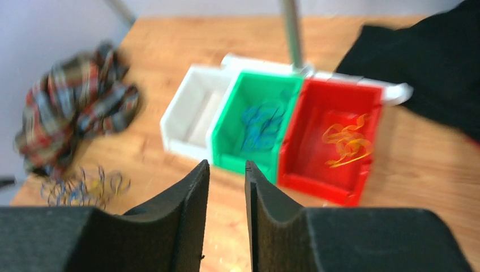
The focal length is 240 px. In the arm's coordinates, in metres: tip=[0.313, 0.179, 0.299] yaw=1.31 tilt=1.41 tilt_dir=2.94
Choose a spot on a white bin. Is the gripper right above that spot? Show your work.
White bin: at (191, 116)
Where the gripper would land: (291, 234)
Offset right in the picture ≈ -0.187 m
Offset up in the picture ≈ 0.245 m
Picture right, in the arm's axes = (cos(yaw), sin(yaw)) = (cos(1.31), sin(1.31)) = (0.258, 0.966)
Picture up, in the arm's axes = (-sin(yaw), cos(yaw)) = (-0.966, 0.258)
Move = offset right · picture right + offset up · picture up = -0.187 · (0.258, 0.966) + 0.245 · (-0.966, 0.258) = (-0.285, -0.117) m
Goal = tip + move = (0.313, 0.179) + (-0.285, -0.117) = (0.028, 0.062) m
Distance to move = √((-0.285)² + (-0.117)²) = 0.308 m
Lined up (within 0.02 m)? 0.308 ≥ 0.02, so no
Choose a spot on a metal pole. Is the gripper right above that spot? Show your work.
Metal pole: at (290, 14)
Where the gripper would land: (291, 234)
Offset right in the picture ≈ 0.053 m
Offset up in the picture ≈ 0.272 m
Picture right, in the arm's axes = (cos(yaw), sin(yaw)) = (cos(1.31), sin(1.31)) = (0.258, 0.966)
Picture up, in the arm's axes = (-sin(yaw), cos(yaw)) = (-0.966, 0.258)
Move = offset right · picture right + offset up · picture up = 0.053 · (0.258, 0.966) + 0.272 · (-0.966, 0.258) = (-0.249, 0.121) m
Goal = tip + move = (0.313, 0.179) + (-0.249, 0.121) = (0.064, 0.300) m
Distance to move = √((-0.249)² + 0.121²) = 0.277 m
Lined up (within 0.02 m)? 0.277 ≥ 0.02, so no
